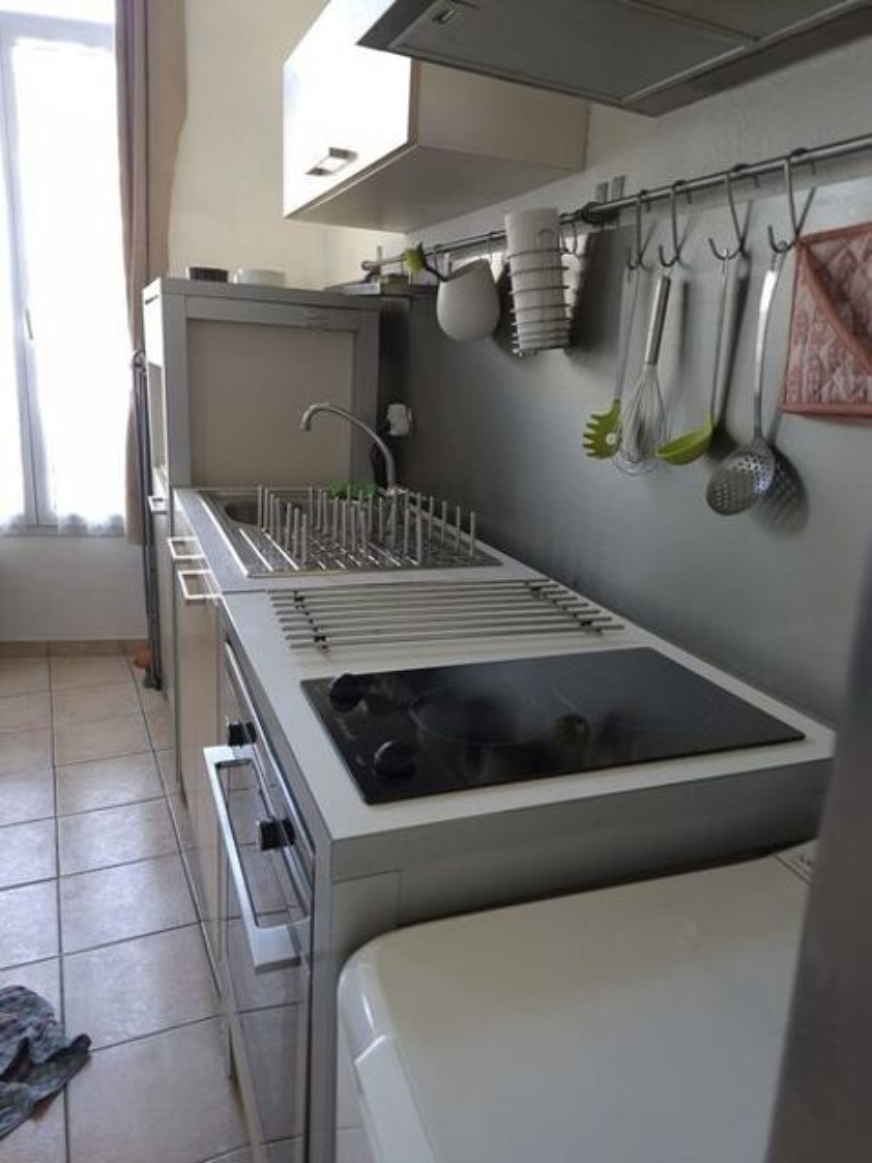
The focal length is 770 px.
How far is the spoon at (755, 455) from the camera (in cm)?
93.2
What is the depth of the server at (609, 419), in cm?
116.9
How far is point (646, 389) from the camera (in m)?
1.079
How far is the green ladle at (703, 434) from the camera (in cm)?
103.8
